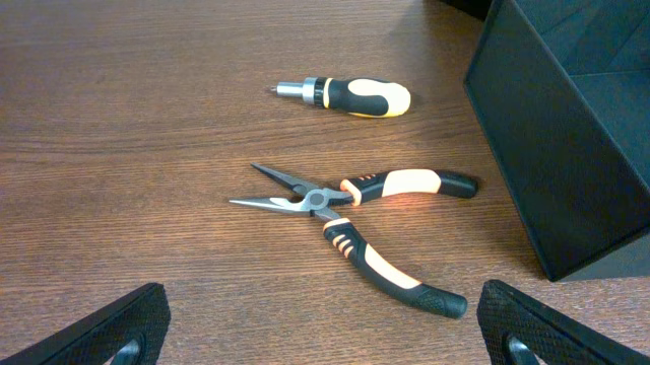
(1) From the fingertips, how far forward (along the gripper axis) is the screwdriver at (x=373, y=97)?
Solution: 18.3 centimeters more.
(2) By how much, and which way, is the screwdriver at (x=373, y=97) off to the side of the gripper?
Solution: Should be 3.6 centimeters right.
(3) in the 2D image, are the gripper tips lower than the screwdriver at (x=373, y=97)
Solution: Yes.
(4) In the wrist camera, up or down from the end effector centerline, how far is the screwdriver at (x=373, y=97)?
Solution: Nudge it 2.0 centimeters up.
